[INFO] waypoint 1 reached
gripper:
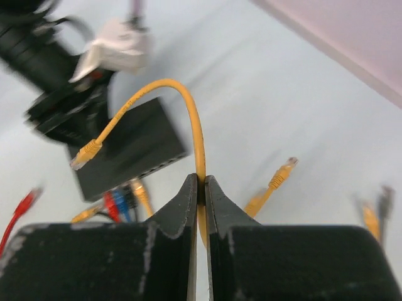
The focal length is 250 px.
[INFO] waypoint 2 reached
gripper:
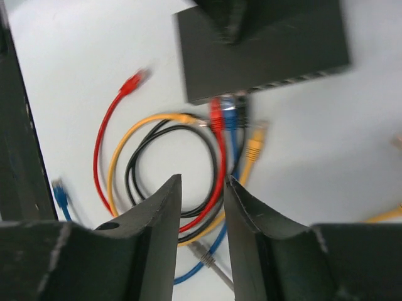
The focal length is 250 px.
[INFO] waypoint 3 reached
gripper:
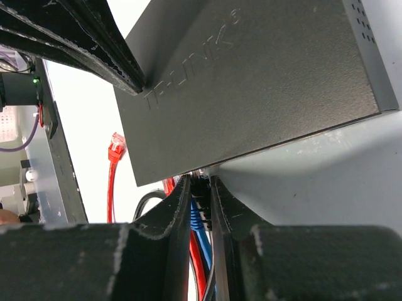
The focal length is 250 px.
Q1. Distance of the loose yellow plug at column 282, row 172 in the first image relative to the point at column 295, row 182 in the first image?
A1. 23 mm

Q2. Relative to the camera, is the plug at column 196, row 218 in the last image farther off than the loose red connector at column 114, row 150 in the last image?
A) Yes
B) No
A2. B

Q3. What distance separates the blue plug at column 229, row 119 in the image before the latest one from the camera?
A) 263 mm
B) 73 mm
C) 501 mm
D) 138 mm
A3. A

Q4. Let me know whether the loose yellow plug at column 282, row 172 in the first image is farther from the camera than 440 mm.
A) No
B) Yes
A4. A

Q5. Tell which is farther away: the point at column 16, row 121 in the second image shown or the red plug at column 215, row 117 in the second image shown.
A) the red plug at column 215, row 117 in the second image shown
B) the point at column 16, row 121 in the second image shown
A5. B

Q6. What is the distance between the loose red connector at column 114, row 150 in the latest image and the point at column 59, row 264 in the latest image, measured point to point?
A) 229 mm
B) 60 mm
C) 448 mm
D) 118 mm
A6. A

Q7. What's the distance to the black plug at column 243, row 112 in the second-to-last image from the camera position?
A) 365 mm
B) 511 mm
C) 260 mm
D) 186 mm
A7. C

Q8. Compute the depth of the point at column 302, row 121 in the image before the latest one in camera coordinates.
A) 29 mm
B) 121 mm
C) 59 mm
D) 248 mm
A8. D

